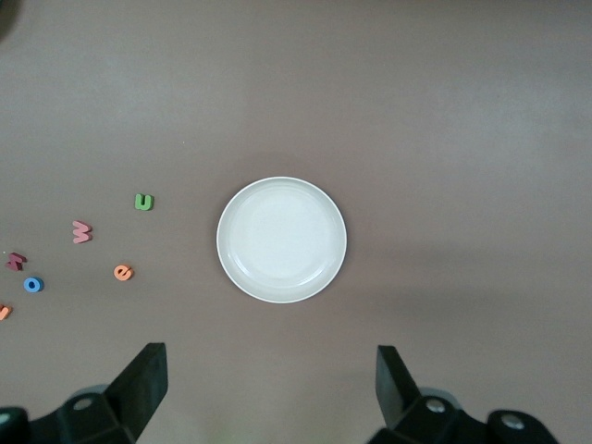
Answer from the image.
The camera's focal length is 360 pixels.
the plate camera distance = 566 mm
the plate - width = 200 mm
